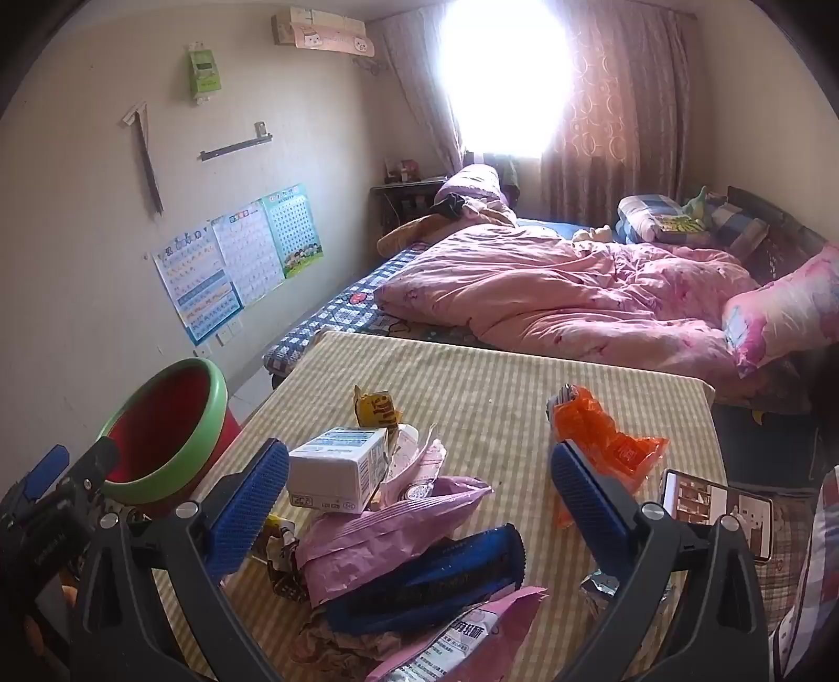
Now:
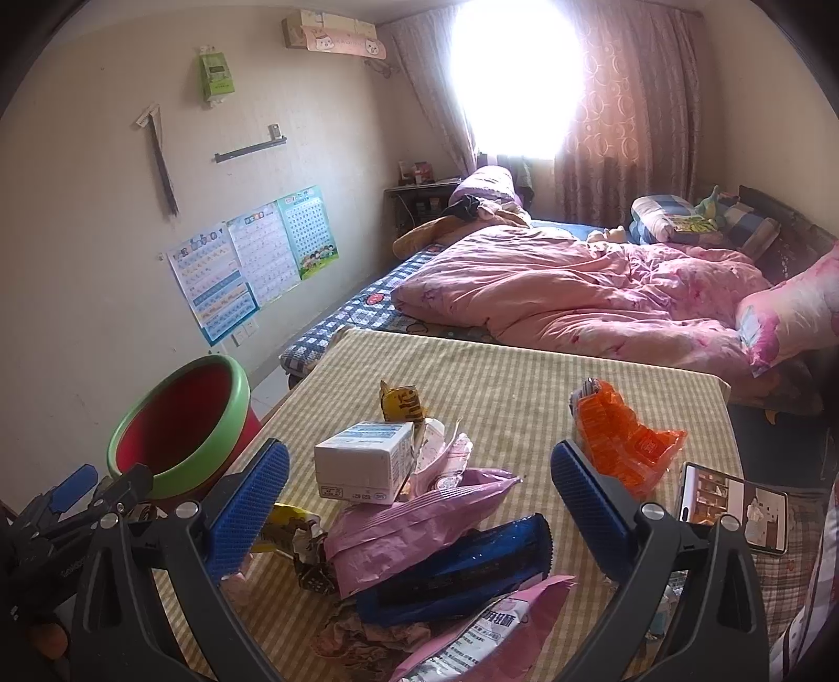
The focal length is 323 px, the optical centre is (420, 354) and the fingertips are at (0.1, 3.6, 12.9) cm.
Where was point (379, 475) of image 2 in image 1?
[347, 485]
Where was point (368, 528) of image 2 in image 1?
[337, 537]
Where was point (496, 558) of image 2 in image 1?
[466, 569]
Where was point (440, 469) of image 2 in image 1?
[412, 477]
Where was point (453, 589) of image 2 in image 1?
[422, 600]
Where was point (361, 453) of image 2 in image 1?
[329, 463]
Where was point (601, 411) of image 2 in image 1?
[578, 418]
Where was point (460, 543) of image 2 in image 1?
[430, 553]
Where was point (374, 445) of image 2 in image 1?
[342, 455]
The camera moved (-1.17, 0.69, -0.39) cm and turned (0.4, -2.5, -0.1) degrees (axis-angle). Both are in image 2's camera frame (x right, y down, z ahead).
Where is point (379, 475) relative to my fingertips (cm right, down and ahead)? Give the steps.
In image 1: (347, 485)
Lens distortion: too large to triangulate
Depth ≈ 19.2 cm
Right of the camera ≈ -2.6 cm
Down from the camera ≈ 7.6 cm
Offset = (right, down, depth) − fingertips = (-2.6, 7.6, 19.2) − (0.1, 3.6, 12.9) = (-2.7, 4.0, 6.3) cm
If I closed now, would that point be between the fingertips? no
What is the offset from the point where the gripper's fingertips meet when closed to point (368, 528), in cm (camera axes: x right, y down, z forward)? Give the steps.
In image 1: (337, 537)
Lens distortion: too large to triangulate
Depth ≈ 16.8 cm
Right of the camera ≈ -3.1 cm
Down from the camera ≈ 10.2 cm
Offset = (right, down, depth) − fingertips = (-3.1, 10.2, 16.8) − (0.1, 3.6, 12.9) = (-3.2, 6.6, 3.9) cm
If I closed now, would that point be between the fingertips? no
